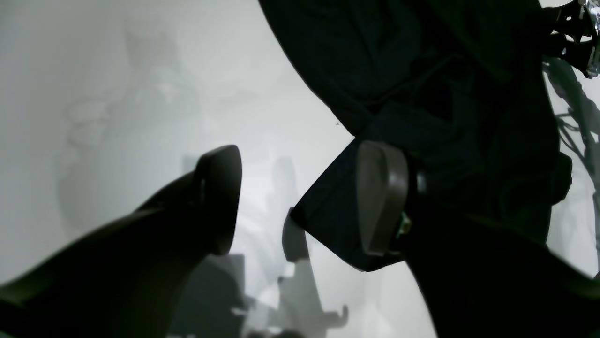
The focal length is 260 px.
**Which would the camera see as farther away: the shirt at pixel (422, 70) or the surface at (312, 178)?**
the shirt at pixel (422, 70)

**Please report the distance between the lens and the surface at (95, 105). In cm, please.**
about 19.8 centimeters

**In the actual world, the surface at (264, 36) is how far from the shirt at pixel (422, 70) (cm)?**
about 16.6 centimeters

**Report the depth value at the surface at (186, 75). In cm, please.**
about 22.0 centimeters

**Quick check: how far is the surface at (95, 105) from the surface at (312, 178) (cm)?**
about 18.4 centimeters

